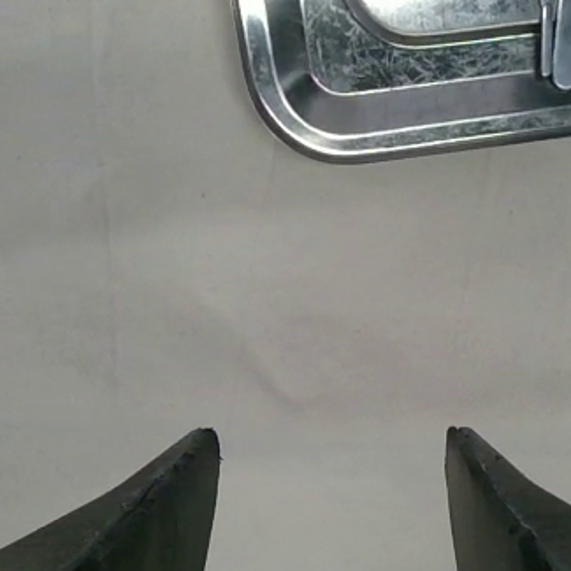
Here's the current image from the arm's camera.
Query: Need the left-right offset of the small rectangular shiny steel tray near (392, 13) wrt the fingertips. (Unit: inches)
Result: In the left-right direction, the small rectangular shiny steel tray near (392, 13) is displaced from the claw by 0.6 in to the right.
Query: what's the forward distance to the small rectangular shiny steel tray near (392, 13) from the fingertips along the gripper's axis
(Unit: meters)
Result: The small rectangular shiny steel tray near (392, 13) lies ahead of the gripper tips, along the gripper axis, by 0.152 m.
